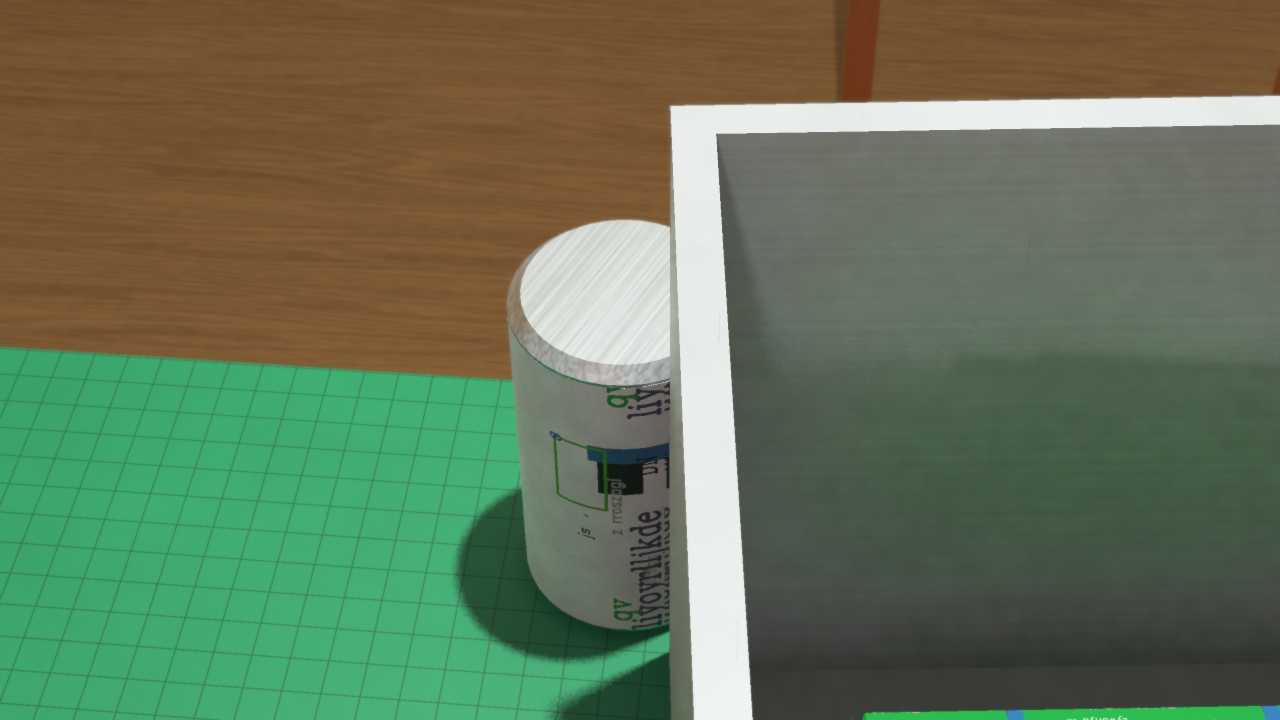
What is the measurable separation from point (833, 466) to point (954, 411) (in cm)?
3.8

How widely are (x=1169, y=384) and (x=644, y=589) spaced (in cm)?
17.5

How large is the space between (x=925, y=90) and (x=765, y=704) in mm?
1359

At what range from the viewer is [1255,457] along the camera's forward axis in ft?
1.791

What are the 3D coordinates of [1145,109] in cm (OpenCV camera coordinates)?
(11.7, -5.8, 46.4)

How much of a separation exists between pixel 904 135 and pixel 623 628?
0.736 ft

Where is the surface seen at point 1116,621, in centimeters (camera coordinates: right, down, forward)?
(14.3, 7.9, 60.1)

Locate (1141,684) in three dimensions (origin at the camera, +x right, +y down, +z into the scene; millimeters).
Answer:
(154, 99, 613)

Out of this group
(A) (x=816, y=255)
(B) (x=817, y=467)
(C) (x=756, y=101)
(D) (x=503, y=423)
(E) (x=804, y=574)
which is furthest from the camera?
(C) (x=756, y=101)

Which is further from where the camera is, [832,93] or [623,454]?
[832,93]

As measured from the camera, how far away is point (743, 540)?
57.0 centimetres

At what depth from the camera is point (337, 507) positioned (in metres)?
0.668

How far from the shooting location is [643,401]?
0.549 m

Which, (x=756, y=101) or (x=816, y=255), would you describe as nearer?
(x=816, y=255)

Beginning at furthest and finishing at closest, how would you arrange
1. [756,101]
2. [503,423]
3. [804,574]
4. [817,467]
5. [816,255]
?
[756,101] > [503,423] > [804,574] > [817,467] > [816,255]

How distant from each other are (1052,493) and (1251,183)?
119 mm

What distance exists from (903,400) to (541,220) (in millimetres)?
1270

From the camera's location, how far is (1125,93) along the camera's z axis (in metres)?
1.893

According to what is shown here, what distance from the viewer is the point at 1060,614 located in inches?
23.54

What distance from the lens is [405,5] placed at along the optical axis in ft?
6.554

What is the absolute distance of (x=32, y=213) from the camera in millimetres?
1792

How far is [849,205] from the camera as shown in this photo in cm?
47.6

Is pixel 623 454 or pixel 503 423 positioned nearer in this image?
pixel 623 454
